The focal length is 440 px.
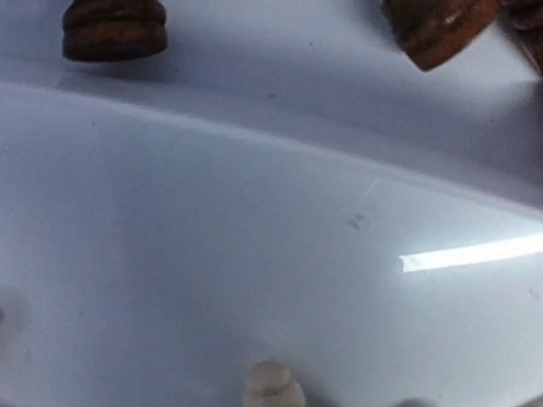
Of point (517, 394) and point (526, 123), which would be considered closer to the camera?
point (526, 123)

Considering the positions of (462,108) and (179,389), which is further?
(179,389)

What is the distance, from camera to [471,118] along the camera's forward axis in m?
0.070

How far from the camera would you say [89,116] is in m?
0.071

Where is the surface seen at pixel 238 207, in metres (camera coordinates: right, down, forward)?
(-0.006, 0.001, 0.076)

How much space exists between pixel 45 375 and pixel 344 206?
79 mm

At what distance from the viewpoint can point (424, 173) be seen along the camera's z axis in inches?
2.78

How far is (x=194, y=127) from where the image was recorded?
7.2cm

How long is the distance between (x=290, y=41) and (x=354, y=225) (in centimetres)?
3.3

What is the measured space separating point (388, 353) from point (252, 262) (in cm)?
3.5

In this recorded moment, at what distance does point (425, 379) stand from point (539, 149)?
0.054 metres

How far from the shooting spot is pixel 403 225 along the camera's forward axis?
0.252 ft

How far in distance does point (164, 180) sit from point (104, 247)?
18 mm

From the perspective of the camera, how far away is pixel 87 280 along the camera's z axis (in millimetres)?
81

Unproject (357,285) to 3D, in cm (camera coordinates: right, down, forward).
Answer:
(1.6, 1.5, 8.1)

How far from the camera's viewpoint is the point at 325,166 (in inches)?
2.91

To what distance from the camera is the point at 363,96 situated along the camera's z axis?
0.227 ft

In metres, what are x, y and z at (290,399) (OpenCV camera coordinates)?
(0.004, 0.038, 0.079)

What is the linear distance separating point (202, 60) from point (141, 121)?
0.048 feet

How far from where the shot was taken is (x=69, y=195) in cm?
7.6
